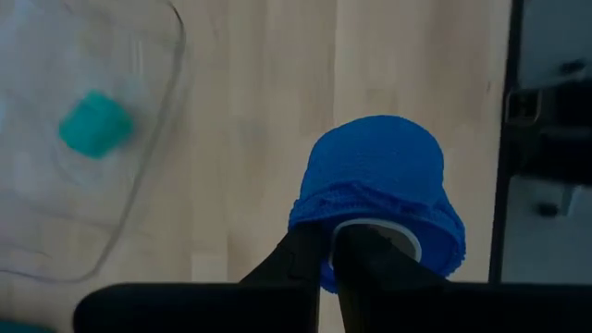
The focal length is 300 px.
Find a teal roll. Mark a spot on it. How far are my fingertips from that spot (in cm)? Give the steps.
Where the fingertips would meet: pixel (325, 221), depth ~ 11.0 cm
Teal roll: pixel (94, 124), depth ~ 29.1 cm
Ahead = object depth - fingertip depth = 29.1 - 11.0 = 18.1 cm
Right of the fingertips ~ -20.9 cm
Down from the fingertips ~ -6.3 cm
Distance = sqrt(ahead**2 + right**2 + down**2) = sqrt(18.1**2 + (-20.9)**2 + (-6.3)**2) = 28.4 cm
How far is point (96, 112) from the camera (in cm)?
29.0
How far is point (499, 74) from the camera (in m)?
0.416
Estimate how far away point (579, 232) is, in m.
0.464
